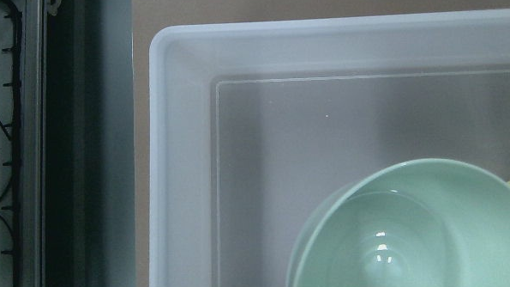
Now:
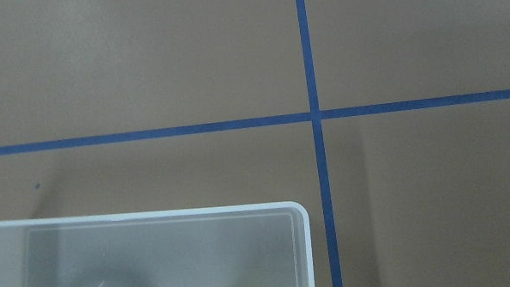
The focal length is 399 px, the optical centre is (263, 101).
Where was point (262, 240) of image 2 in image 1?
out of view
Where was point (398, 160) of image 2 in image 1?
out of view
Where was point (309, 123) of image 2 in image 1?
out of view
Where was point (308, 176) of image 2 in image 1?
out of view
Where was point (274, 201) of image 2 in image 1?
out of view
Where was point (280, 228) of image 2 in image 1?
out of view
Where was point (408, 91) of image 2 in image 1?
out of view
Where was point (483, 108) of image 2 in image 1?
out of view
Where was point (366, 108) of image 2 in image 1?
out of view
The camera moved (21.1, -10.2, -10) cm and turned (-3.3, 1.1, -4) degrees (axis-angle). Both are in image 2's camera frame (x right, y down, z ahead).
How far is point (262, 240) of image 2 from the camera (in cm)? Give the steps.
Same point in image 1: out of view, so can't triangulate
Depth ~ 40.0 cm
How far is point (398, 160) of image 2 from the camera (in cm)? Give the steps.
Same point in image 1: out of view, so can't triangulate
Depth ~ 39.6 cm
